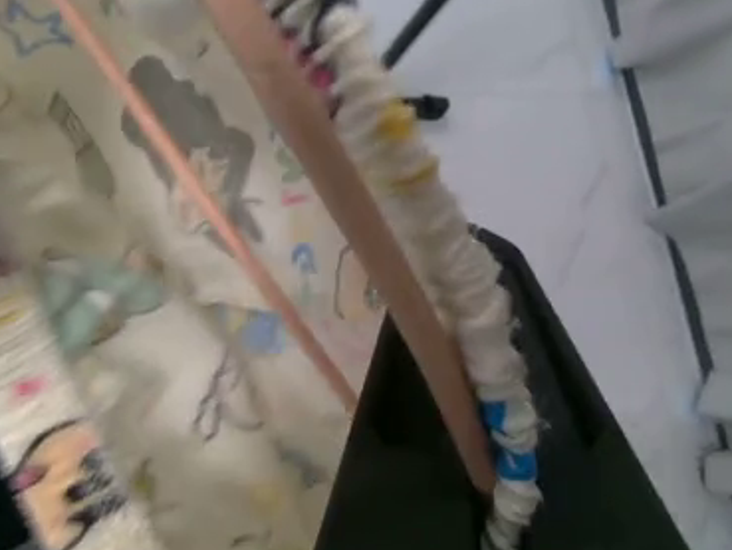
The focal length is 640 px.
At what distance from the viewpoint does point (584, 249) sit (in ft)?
4.242

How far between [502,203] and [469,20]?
0.387m

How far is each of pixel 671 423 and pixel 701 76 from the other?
0.715m

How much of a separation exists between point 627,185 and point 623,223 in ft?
0.290

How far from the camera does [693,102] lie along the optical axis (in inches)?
51.27

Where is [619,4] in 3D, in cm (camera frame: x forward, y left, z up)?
(139.9, -56.7, 60.3)

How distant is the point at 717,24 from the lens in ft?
3.997

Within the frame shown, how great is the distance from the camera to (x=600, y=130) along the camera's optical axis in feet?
4.477

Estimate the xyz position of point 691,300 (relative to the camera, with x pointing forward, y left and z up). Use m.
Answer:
(1.348, -0.699, -0.055)

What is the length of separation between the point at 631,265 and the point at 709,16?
51.2 centimetres

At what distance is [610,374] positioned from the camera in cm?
126.4

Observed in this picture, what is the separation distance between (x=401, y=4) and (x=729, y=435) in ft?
3.574

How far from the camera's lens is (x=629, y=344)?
1289 mm

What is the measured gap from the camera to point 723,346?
1307 millimetres

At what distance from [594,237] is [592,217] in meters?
0.042

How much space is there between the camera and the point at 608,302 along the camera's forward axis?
1.288 meters

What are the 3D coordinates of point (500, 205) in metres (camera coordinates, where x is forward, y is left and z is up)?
(1.244, -0.262, 0.135)

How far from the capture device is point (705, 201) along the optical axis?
1.250m
